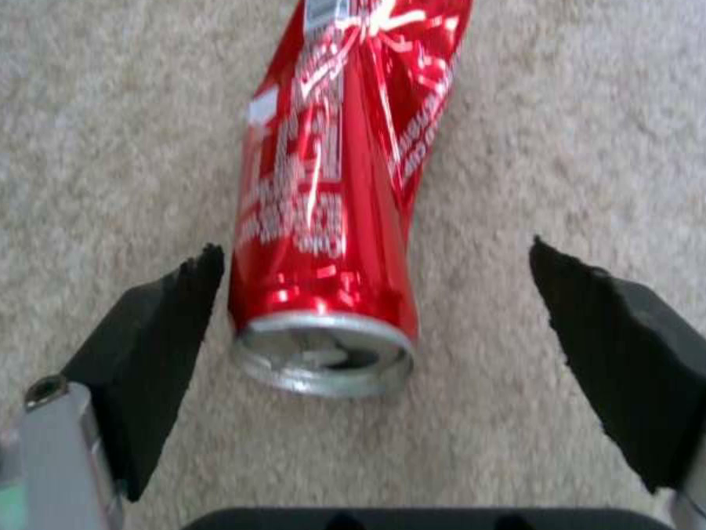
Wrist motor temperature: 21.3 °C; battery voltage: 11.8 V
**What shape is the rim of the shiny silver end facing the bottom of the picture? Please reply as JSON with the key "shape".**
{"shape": "round"}

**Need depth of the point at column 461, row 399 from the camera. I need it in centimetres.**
about 13.2 cm

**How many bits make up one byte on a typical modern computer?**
Eight bits

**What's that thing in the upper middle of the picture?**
A crushed red drink can

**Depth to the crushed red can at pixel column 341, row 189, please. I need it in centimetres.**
about 10.0 cm

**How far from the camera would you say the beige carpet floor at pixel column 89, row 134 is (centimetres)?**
about 17.4 cm

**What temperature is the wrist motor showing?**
The wrist motor is at 21.3 °C.

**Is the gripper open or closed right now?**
The gripper is open.

